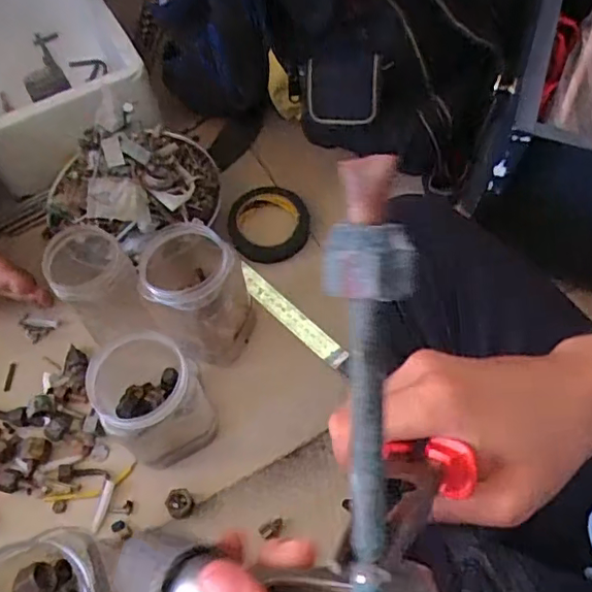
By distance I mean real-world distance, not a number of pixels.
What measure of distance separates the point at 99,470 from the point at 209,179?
37.6cm

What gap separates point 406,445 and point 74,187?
567 mm

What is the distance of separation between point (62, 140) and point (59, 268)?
0.601 feet

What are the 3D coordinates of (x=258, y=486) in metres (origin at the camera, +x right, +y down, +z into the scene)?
(-0.040, 0.201, 0.620)

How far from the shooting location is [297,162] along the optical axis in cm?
82.8

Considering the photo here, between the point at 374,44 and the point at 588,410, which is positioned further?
the point at 374,44

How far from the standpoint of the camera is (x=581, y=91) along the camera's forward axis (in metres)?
0.650

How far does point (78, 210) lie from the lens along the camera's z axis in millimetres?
693

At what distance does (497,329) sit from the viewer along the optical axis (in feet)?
1.869

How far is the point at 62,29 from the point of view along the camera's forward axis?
3.150 feet

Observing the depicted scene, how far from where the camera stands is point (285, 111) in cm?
82.3

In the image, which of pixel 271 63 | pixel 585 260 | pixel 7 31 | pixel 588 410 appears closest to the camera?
pixel 588 410

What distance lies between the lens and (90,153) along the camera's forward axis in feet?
2.280

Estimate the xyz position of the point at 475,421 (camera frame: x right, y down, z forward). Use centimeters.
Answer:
(7.5, 5.2, 24.3)

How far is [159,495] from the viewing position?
2.032 feet

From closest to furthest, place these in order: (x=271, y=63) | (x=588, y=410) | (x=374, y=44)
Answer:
(x=588, y=410) < (x=374, y=44) < (x=271, y=63)

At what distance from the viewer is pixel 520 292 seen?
0.558m

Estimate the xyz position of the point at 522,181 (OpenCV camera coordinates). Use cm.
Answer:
(21.3, -10.8, 55.2)

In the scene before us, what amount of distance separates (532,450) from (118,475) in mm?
500

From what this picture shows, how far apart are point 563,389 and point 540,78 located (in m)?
0.535

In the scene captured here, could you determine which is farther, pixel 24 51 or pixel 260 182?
pixel 24 51

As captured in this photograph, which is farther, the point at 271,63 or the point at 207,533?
the point at 271,63

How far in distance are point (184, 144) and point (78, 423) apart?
370mm
